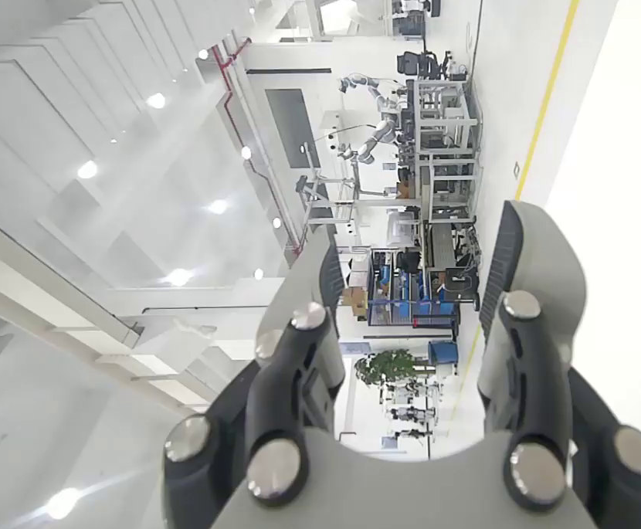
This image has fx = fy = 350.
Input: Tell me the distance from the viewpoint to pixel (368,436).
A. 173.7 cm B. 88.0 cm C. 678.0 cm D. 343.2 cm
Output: C
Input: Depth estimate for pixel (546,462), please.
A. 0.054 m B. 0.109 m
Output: A
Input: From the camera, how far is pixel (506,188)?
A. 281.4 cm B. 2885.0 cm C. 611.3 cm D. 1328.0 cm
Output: A
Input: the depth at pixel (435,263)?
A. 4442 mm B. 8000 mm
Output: A
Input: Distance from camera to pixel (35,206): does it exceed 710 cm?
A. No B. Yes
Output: A
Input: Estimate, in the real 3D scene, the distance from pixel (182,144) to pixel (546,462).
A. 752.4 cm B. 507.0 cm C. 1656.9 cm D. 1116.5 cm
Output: B
